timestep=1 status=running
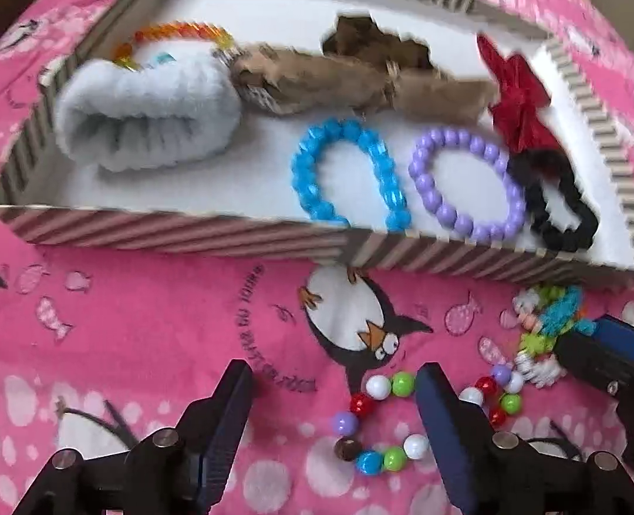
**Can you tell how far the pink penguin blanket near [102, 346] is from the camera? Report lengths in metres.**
0.121 meters.

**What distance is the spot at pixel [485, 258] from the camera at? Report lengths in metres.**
0.126 meters.

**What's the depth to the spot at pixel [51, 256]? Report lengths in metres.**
0.132 meters.

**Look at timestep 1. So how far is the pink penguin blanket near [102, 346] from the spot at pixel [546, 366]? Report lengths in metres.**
0.190 meters.

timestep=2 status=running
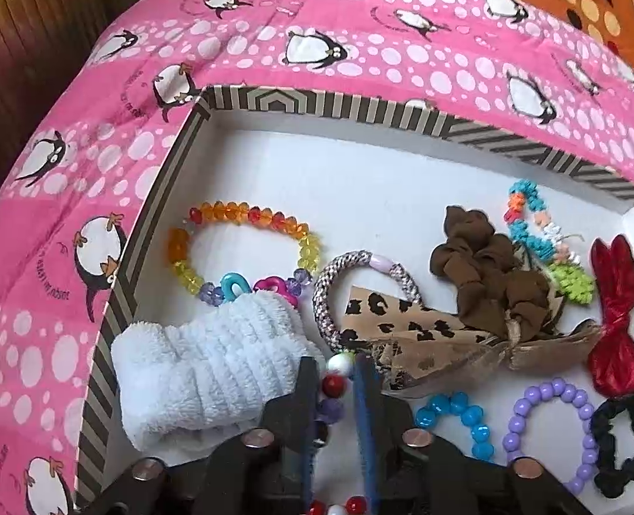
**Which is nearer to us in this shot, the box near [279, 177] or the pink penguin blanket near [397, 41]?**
The box.

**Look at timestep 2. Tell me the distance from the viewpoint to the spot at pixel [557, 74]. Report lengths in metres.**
0.271 meters.

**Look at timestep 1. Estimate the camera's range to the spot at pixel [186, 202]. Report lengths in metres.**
0.147 meters.

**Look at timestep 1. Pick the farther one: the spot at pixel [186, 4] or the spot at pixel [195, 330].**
The spot at pixel [186, 4].

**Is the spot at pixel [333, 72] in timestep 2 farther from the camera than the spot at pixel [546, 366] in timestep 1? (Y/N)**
Y.

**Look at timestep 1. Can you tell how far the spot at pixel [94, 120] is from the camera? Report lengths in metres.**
0.123 meters.

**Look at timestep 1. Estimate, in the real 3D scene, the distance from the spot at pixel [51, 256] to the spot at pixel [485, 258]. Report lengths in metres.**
0.184 meters.

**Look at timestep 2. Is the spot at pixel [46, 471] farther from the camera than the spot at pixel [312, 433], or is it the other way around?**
The spot at pixel [46, 471].

